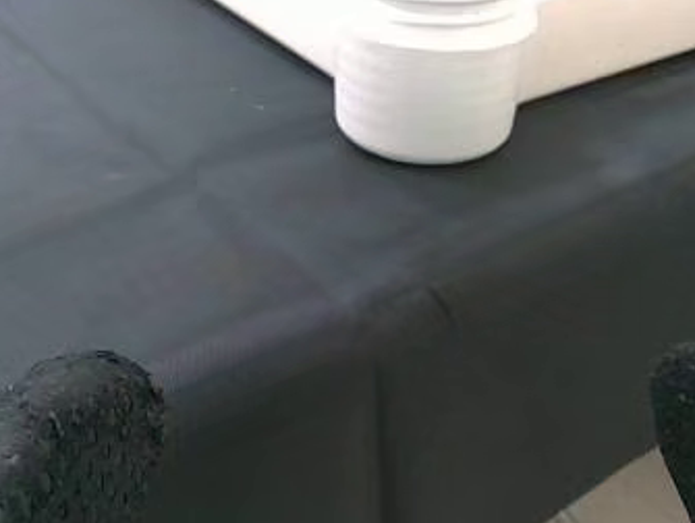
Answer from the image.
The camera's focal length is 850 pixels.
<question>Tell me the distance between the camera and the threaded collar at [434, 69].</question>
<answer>~25.0 centimetres</answer>
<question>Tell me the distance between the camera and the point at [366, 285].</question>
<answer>~21.7 centimetres</answer>
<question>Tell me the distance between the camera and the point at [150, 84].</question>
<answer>~30.0 centimetres</answer>
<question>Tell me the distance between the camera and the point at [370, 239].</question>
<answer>~23.2 centimetres</answer>
